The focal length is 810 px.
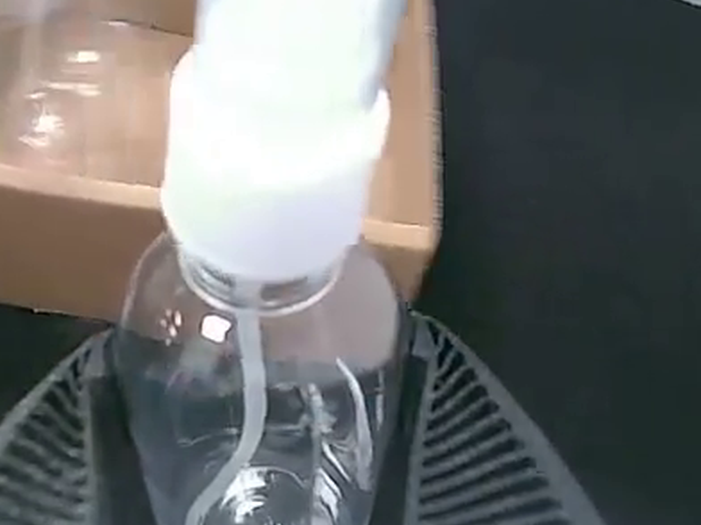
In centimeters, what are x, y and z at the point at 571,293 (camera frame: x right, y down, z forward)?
(7.0, 1.0, 26.4)

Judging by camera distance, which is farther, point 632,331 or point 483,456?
point 632,331

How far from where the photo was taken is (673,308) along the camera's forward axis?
26.7 centimetres

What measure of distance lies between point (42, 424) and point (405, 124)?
18.0 centimetres

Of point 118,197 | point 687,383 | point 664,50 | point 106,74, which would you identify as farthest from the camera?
point 664,50

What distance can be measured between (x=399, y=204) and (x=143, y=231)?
3.01 inches

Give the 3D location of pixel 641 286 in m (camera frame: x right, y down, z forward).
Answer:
(0.093, 0.007, 0.271)

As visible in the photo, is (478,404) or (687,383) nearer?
(478,404)

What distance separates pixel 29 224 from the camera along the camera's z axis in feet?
0.67

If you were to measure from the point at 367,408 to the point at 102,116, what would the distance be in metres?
0.20

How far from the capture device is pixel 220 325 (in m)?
0.10

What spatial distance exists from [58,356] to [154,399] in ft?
0.39

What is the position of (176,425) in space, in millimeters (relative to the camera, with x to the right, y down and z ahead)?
(-24, 23, 113)

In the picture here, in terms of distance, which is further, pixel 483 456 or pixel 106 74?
pixel 106 74

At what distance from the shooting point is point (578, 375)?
0.804ft

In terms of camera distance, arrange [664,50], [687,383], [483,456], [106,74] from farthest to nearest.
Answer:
[664,50]
[106,74]
[687,383]
[483,456]

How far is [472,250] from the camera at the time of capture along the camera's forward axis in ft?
0.88

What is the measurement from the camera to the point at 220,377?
10.7 cm

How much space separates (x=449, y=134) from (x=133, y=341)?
0.21 meters

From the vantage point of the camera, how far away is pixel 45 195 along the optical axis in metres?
0.20

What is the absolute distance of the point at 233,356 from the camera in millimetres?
105

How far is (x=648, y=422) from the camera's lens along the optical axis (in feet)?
0.78

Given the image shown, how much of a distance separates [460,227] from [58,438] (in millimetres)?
191
